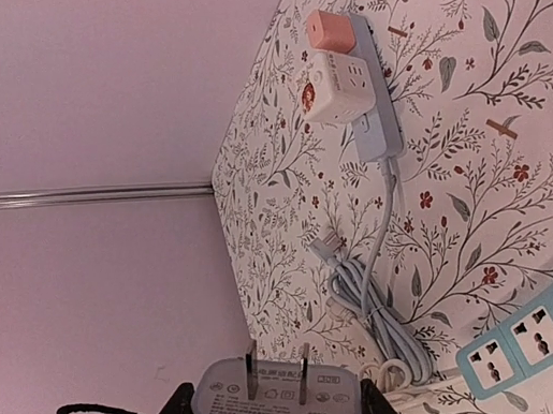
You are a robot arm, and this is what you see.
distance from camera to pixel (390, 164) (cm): 36.6
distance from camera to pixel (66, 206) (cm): 81.5
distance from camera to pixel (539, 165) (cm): 22.1
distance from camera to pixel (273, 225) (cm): 63.2
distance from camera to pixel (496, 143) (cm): 25.4
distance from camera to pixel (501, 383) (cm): 21.9
